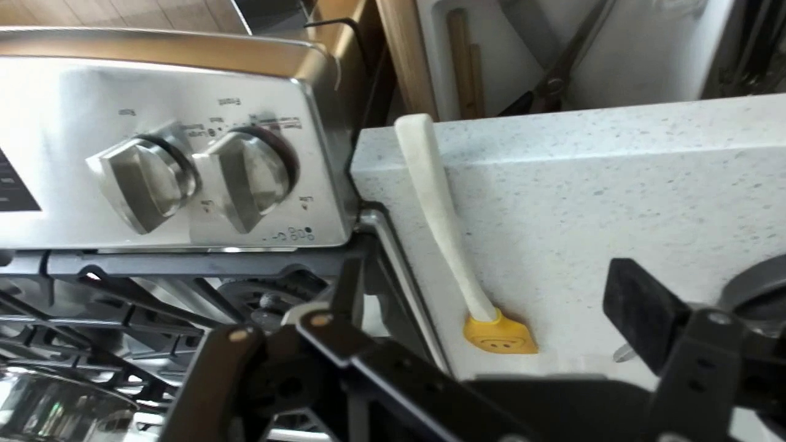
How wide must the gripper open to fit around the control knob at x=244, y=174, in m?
about 0.049 meters
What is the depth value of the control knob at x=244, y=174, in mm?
about 246 millimeters
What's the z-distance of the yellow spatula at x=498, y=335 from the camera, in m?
about 0.404 meters
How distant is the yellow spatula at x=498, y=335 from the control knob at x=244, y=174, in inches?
about 10.6 inches
